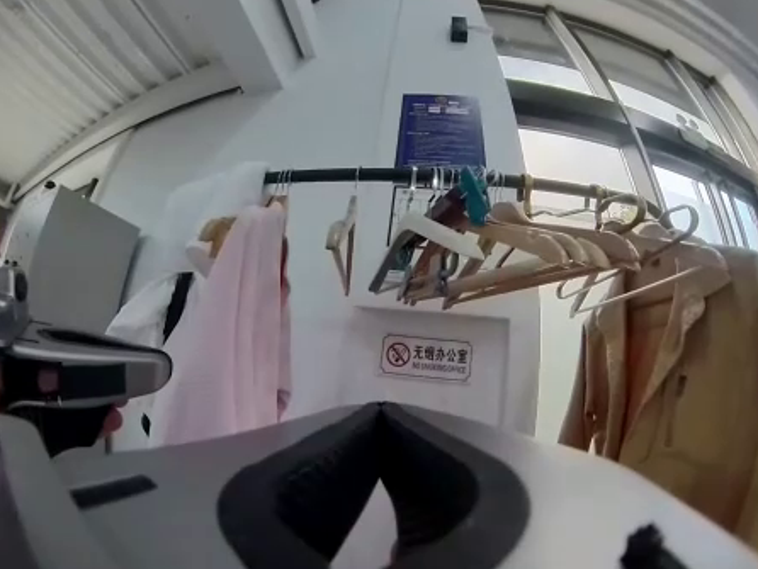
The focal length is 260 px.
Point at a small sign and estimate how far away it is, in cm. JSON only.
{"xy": [425, 350], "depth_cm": 68.3}
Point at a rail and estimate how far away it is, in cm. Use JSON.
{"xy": [342, 177], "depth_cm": 46.6}
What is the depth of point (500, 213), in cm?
38.1
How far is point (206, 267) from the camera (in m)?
0.384
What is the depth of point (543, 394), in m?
0.599
